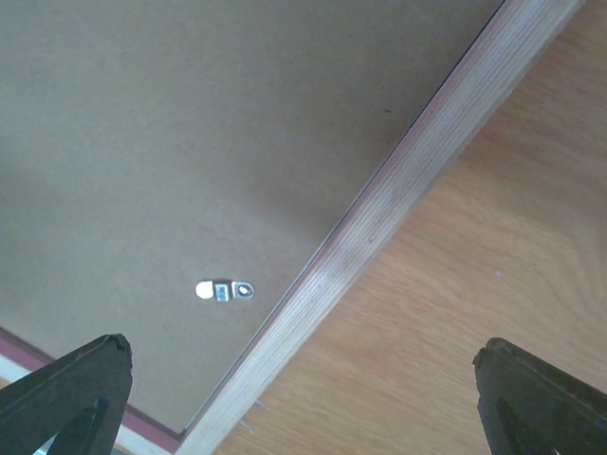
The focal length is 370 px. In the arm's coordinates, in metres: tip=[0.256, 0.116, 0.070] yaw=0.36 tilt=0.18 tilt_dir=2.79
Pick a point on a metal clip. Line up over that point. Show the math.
Metal clip: pixel (220, 289)
Where the gripper would land: (322, 271)
Offset right in the image: about -0.044 m
Offset up in the image: about -0.014 m
Image right, in the arm's axes = (cos(yaw), sin(yaw)) = (cos(0.36), sin(0.36)) = (0.936, 0.352)
Image up, in the arm's axes = (-sin(yaw), cos(yaw)) = (-0.352, 0.936)
Move = offset right * image right + offset up * image up = -0.044 * (0.936, 0.352) + (-0.014) * (-0.352, 0.936) = (-0.036, -0.029) m
Goal = tip + move = (0.256, 0.116) + (-0.036, -0.029) = (0.220, 0.087) m
Length of the move = sqrt((-0.036)^2 + (-0.029)^2) = 0.046 m
Lined up already (within 0.02 m)? 0.046 >= 0.02, so no
